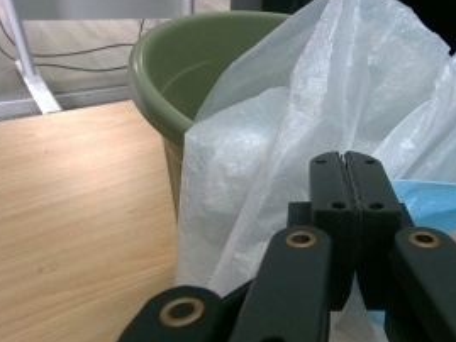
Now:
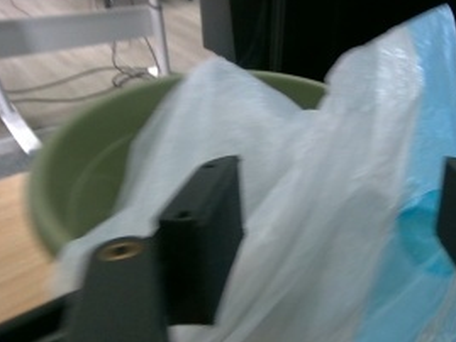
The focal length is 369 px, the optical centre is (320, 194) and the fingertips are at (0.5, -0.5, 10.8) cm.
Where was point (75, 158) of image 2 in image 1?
[161, 70]
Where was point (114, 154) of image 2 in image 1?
[184, 75]
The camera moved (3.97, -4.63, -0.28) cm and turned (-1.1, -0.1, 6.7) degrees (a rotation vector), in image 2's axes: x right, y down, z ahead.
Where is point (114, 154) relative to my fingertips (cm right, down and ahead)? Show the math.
In image 1: (184, 75)
Lens distortion: small
Corrected for the turn = (184, 75) rotated by (1.1, 0.1, -6.7) degrees = (170, 84)
Shift in y = 84 - 154 = -70 px
Pixels from centre = 84 - 194 = -110 px
Depth = (focal length * move down - pixels from centre * move ahead) / shift = (369 * (-4.63) - (-110) * (-0.28)) / (-70) = (-1708.47 - 30.8) / (-70) = -1739.27 / (-70) = 24.8 cm
Right of the camera = (x - centre x) * depth / focal length = (114 - 320) * 24.8 / 369 = -13.8 cm
Down from the camera = (y - centre y) * depth / focal length = (154 - 194) * 24.8 / 369 = -2.7 cm
Offset = (right, down, depth) - fingertips = (-13.8, -2.7, 24.8) - (0.5, -0.5, 10.8) = (-14.3, -2.2, 14.0) cm
Between the fingers? no
